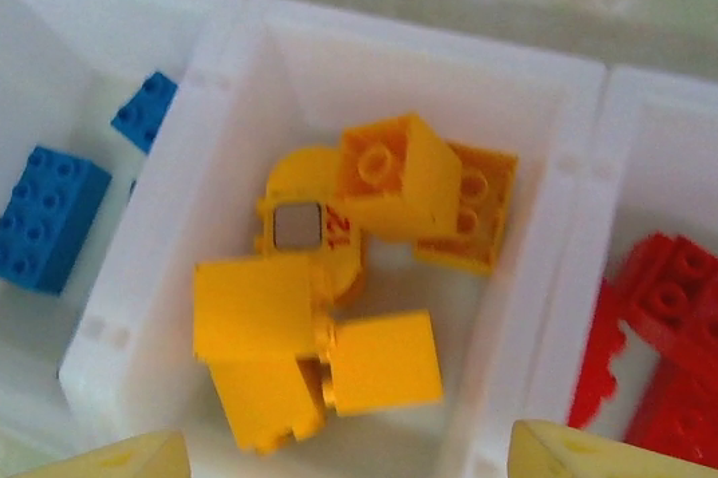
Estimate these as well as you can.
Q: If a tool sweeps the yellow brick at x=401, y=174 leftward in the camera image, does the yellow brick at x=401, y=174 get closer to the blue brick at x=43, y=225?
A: Yes.
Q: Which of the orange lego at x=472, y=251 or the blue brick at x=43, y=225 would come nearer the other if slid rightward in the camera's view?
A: The blue brick.
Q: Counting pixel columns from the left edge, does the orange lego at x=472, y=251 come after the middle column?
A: Yes.
